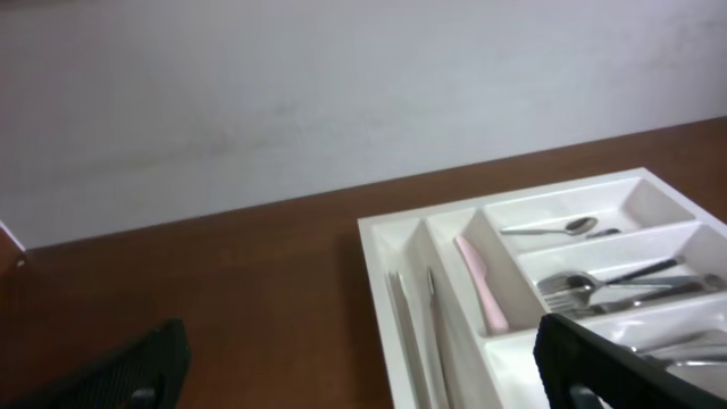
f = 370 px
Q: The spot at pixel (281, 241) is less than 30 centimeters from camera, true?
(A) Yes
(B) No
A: B
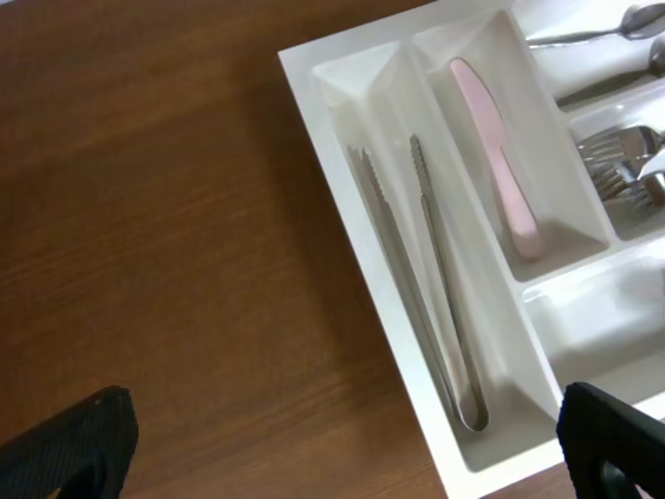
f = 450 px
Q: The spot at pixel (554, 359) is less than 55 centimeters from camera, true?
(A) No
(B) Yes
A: B
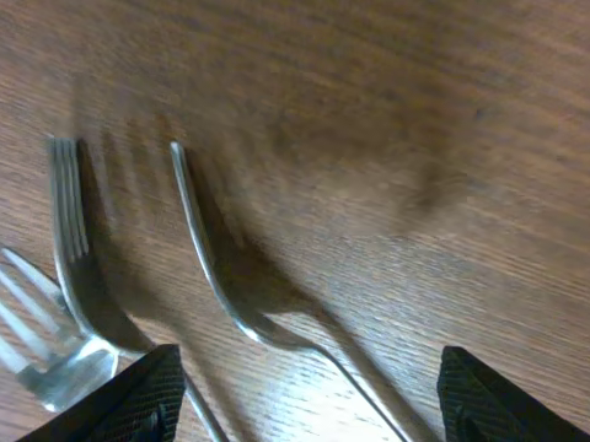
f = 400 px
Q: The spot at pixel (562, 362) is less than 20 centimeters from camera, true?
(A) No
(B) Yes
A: B
